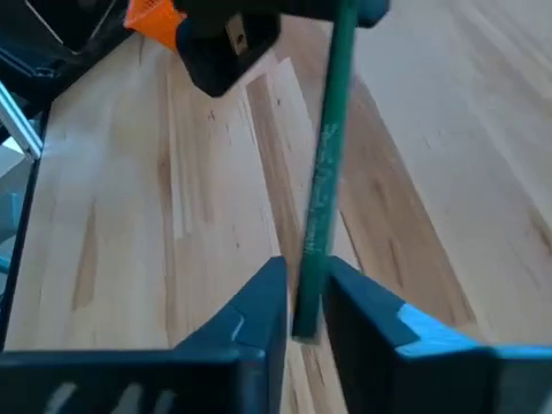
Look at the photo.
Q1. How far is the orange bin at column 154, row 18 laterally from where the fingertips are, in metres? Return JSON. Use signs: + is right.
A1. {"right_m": -0.123}

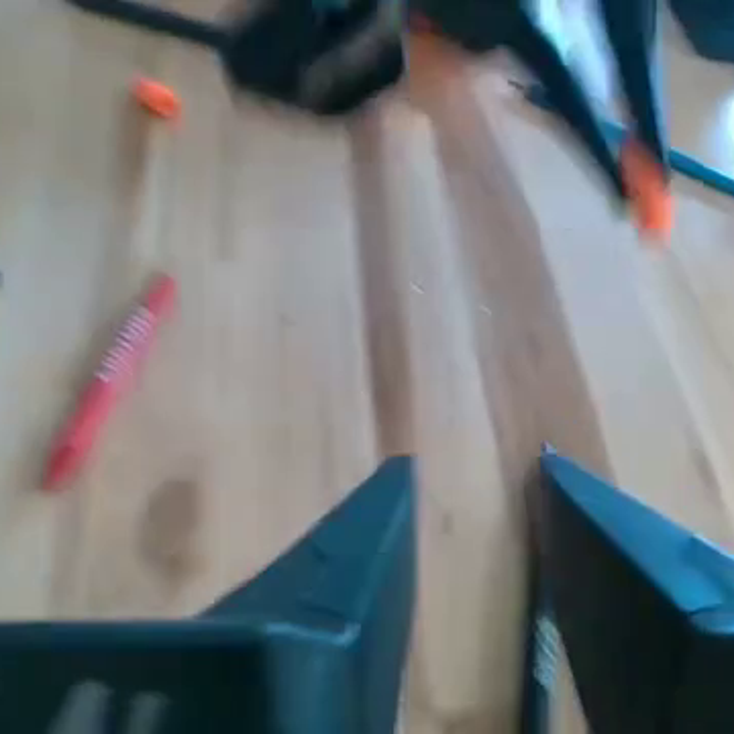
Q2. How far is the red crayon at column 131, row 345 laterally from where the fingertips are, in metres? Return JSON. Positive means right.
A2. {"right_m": -0.107}

